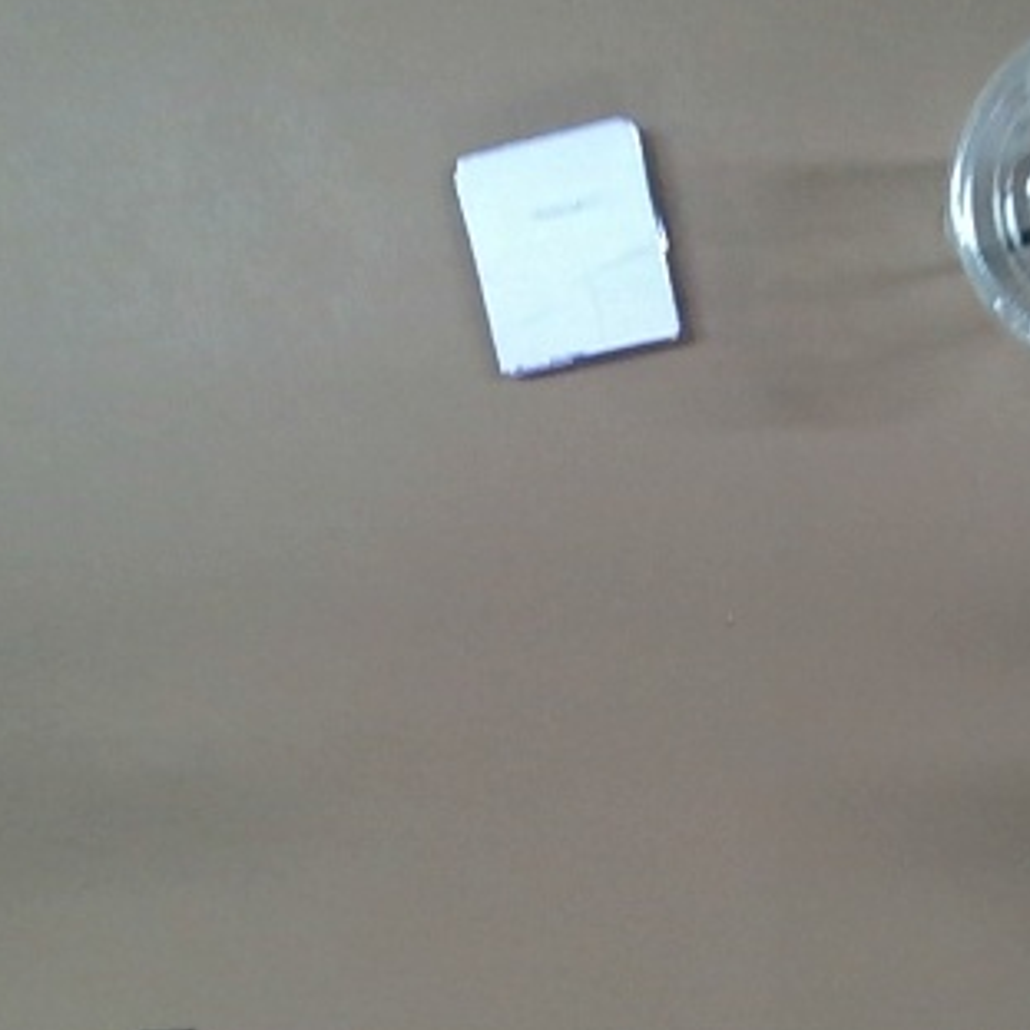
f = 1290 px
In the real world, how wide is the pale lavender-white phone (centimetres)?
7.8 centimeters
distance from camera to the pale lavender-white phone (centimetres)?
50.7 centimeters
